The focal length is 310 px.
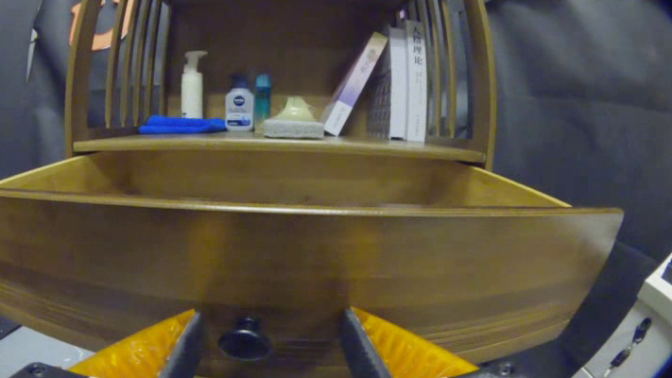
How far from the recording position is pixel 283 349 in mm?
147

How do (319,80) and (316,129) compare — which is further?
(319,80)

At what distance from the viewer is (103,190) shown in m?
0.326

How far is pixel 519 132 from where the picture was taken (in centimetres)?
84.4

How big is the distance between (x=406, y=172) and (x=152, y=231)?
388 millimetres

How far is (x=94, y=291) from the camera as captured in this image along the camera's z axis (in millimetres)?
121

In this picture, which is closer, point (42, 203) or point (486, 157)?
point (42, 203)

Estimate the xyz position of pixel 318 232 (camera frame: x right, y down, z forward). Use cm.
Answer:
(-0.7, 2.1, 12.9)

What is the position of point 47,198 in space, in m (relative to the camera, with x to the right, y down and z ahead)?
(-0.144, 0.005, 0.102)

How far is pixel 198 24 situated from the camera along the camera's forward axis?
55.8 cm

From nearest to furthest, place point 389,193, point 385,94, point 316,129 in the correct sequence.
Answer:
point 316,129 < point 389,193 < point 385,94

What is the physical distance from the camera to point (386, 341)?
4.43 inches

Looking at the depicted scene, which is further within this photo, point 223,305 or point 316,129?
point 316,129

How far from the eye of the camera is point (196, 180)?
0.410 metres

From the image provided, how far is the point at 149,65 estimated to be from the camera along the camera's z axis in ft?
1.583

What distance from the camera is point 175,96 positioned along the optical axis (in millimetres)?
598

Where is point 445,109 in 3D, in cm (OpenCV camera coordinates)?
(20.1, -16.1, 50.4)

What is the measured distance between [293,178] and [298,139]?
98mm

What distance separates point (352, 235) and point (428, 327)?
3.55 inches

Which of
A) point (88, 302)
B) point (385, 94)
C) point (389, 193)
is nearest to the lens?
point (88, 302)

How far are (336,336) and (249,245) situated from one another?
7.9 cm

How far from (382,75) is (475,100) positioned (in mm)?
239

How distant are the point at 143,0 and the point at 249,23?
25.7 cm
